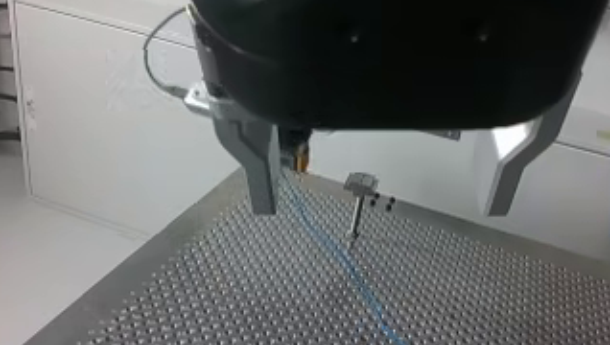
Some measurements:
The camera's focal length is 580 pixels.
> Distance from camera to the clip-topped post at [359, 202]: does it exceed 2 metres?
nope
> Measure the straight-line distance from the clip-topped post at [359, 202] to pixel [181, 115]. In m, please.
0.945 metres
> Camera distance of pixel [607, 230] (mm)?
1360 millimetres
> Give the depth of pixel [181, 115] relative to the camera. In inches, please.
67.1 inches
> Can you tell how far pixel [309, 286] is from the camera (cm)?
79.2 centimetres
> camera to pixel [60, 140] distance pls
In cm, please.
192.0 centimetres
